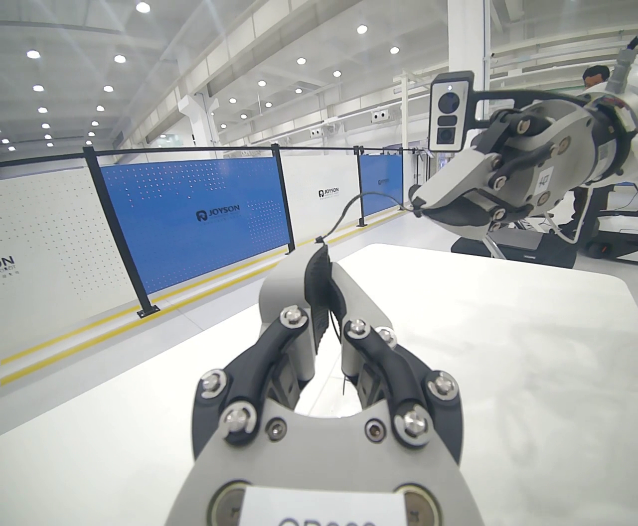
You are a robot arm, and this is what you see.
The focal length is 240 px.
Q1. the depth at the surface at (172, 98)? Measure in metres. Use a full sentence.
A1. In camera coordinates, the surface at (172, 98) has a depth of 5.33 metres.

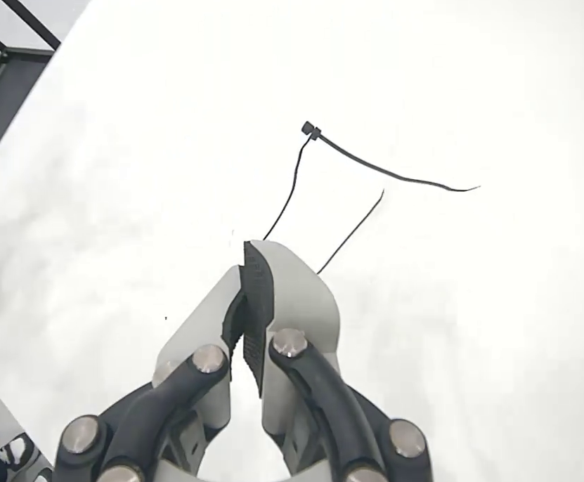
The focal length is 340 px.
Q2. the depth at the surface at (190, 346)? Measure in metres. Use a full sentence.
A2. In camera coordinates, the surface at (190, 346) has a depth of 0.09 metres.

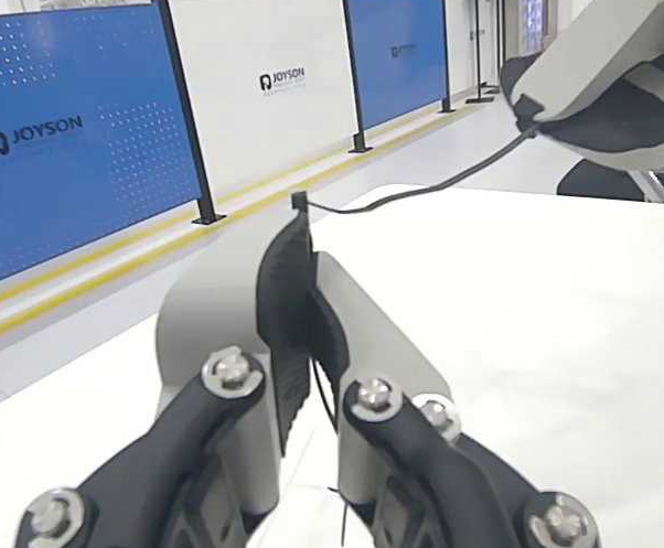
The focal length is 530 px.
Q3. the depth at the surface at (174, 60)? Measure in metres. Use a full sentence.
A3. In camera coordinates, the surface at (174, 60) has a depth of 2.32 metres.

